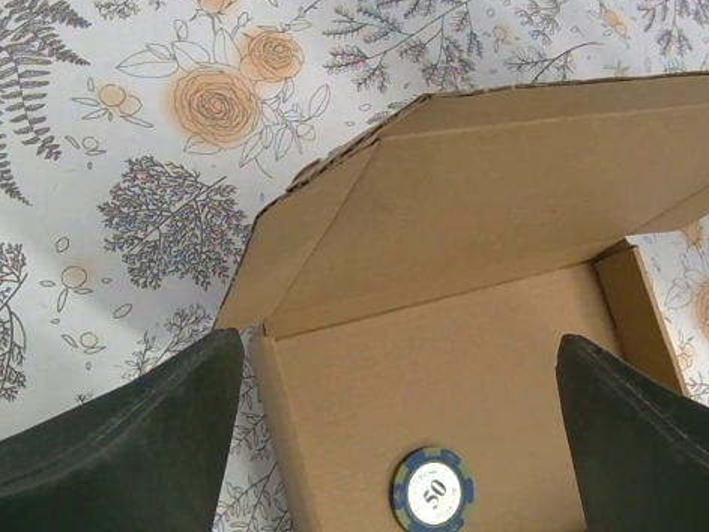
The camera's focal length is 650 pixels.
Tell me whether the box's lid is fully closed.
No, the lid is open.
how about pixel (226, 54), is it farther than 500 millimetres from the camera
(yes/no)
No
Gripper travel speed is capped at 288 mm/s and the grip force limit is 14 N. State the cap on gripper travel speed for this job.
288 mm/s
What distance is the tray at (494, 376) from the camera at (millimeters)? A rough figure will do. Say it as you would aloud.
Three hundred fourteen millimetres
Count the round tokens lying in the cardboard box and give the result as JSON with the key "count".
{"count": 1}
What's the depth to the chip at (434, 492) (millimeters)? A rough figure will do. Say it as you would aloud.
Two hundred eighty-eight millimetres
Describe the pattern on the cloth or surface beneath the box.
Orange flowers and dark leafy sprigs
